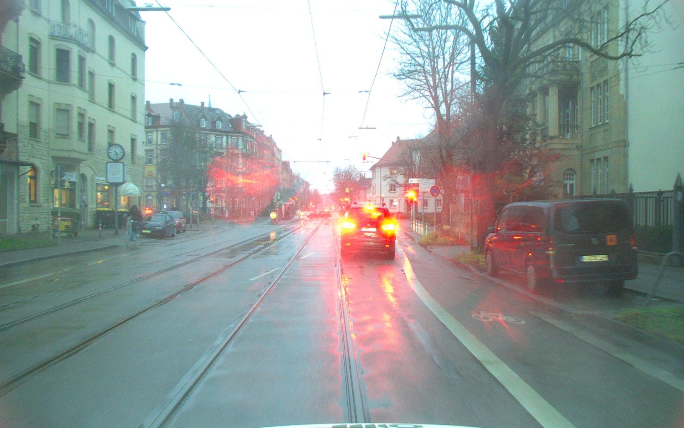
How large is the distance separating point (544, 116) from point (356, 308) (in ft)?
102

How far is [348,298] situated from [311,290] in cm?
106

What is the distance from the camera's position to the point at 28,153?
31857 millimetres

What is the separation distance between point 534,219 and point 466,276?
13.4 feet

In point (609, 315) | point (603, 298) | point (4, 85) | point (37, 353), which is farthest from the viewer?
point (4, 85)

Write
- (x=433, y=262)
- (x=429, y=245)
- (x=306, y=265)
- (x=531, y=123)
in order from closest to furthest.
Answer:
1. (x=306, y=265)
2. (x=433, y=262)
3. (x=429, y=245)
4. (x=531, y=123)

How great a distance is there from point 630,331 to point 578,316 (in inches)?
57.1

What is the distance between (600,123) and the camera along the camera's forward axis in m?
32.8

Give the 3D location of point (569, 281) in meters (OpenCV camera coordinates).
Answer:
(4.23, 1.29, 10.99)

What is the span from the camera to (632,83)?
30257 mm

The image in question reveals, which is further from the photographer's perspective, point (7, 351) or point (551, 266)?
point (551, 266)

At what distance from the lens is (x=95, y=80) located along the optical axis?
41100 mm

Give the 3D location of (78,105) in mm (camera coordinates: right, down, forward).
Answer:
(-16684, -6190, 35633)

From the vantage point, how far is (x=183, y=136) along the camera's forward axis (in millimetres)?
70283

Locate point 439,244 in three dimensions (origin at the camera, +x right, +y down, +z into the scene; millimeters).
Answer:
(4395, 1533, 27614)

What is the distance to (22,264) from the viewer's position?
17.5 m

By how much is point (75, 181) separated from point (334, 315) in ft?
111

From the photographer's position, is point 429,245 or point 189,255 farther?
point 429,245

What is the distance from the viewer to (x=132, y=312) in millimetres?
8645

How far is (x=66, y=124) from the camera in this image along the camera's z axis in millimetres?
35128

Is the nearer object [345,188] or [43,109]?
[43,109]

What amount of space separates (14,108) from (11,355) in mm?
28902

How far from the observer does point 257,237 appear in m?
60.6
